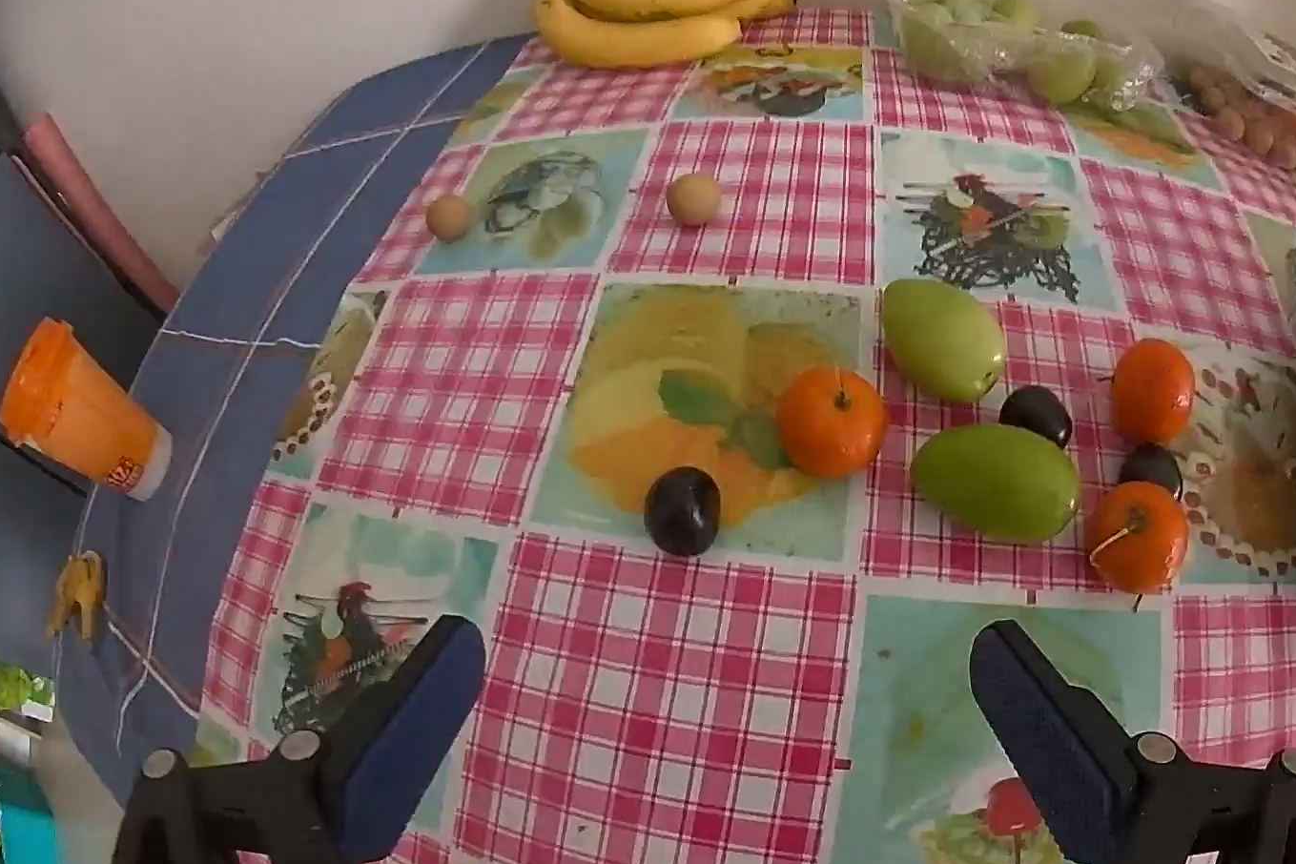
Is the orange tangerine small enough across to fit between gripper fingers set to 7 centimeters? Reply YES or NO.
YES
How must the dark round plum seen at (x=682, y=509) translate in the camera frame (left/right, up/down, forward/back) to arrive where the orange tangerine seen at (x=830, y=421) is? [cm] Use signs: + is right and up and forward.
[4.7, 2.8, 0.2]
